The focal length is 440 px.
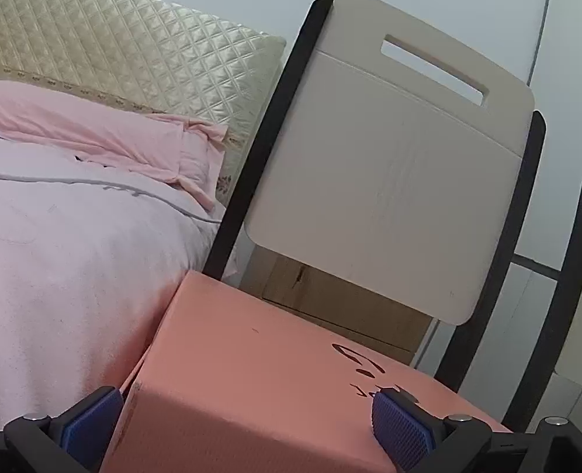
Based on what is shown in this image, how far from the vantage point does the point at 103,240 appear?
277mm

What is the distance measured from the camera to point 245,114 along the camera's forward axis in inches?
47.25

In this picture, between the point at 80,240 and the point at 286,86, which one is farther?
the point at 286,86

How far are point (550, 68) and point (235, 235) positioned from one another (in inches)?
56.66

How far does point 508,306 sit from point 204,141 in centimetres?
97.6

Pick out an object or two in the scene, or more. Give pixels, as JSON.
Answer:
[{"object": "salmon-pink box", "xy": [264, 383]}]

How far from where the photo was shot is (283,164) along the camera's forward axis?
0.473 m

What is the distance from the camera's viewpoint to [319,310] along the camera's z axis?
0.954 meters

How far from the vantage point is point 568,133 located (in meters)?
1.126

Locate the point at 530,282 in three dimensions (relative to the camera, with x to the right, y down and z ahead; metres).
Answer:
(0.692, 0.111, 1.122)

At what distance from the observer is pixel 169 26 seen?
114.7 centimetres

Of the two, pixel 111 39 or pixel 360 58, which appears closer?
pixel 360 58

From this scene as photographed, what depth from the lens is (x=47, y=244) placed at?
213mm

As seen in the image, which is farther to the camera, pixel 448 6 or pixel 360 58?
pixel 448 6

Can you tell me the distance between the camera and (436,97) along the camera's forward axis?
497mm

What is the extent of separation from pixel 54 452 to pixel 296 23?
55.12 inches

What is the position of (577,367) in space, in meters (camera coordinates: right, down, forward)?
(0.425, 0.174, 0.520)

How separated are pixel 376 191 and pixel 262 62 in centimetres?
86.6
